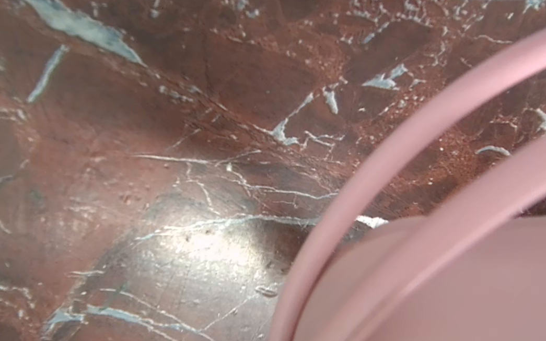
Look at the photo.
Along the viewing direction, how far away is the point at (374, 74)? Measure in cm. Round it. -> 13 cm
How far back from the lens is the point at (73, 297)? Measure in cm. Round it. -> 15 cm
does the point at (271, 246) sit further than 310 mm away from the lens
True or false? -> false
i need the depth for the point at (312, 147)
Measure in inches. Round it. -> 5 in
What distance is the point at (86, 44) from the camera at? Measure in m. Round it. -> 0.12 m
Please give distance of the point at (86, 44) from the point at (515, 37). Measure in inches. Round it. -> 6 in
